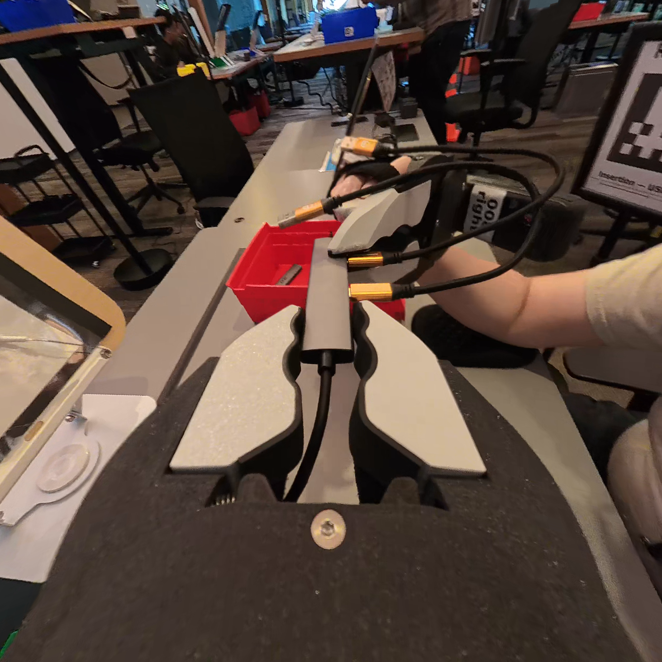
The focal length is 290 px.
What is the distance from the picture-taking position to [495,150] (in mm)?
231

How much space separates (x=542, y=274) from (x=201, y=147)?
1.845 m

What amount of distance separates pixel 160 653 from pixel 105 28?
9.225 feet

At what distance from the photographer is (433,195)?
0.208 meters

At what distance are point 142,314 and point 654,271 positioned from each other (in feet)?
2.633

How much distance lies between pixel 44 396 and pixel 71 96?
9.070 feet

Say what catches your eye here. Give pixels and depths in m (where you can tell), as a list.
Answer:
- clear stand [44,355]
- red bin [271,280]
- grey table [196,299]: 0.629 m
- dark grey hub [325,280]: 0.148 m
- marker board [639,113]: 0.557 m

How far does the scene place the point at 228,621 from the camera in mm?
41

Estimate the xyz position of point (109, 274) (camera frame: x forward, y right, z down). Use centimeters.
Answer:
(207.6, -159.5, -41.1)

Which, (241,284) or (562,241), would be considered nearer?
(562,241)

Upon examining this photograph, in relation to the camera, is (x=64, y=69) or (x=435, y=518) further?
(x=64, y=69)

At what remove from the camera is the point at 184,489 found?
0.059 metres

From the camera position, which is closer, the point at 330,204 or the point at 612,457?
the point at 330,204

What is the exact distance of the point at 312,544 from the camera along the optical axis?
49mm

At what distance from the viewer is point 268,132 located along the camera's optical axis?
4.081 meters

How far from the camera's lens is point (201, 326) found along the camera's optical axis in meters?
0.571

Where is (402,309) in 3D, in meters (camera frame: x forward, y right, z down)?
(0.463, 0.115, -0.036)

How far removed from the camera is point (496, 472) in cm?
6.3
